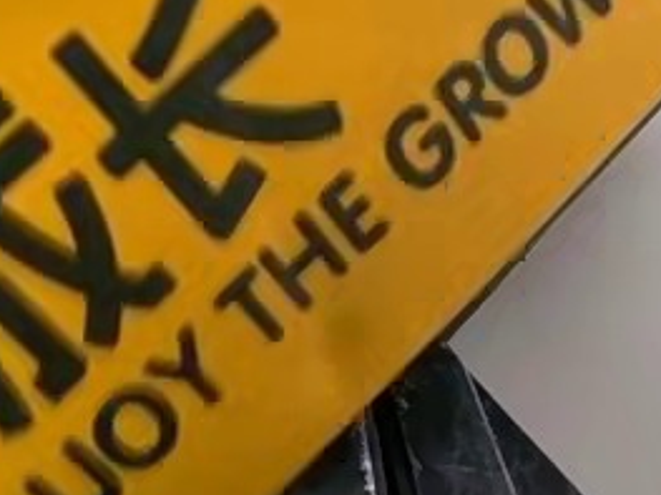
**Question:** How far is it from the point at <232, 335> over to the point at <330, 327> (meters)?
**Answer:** 0.007m

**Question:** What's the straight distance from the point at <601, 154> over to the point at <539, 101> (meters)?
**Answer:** 0.007m

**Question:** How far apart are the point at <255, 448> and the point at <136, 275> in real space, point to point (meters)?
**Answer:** 0.014m

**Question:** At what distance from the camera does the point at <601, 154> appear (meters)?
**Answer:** 0.073m

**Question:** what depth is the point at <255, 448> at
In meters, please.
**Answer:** 0.065m

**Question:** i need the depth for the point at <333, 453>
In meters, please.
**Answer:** 0.072m

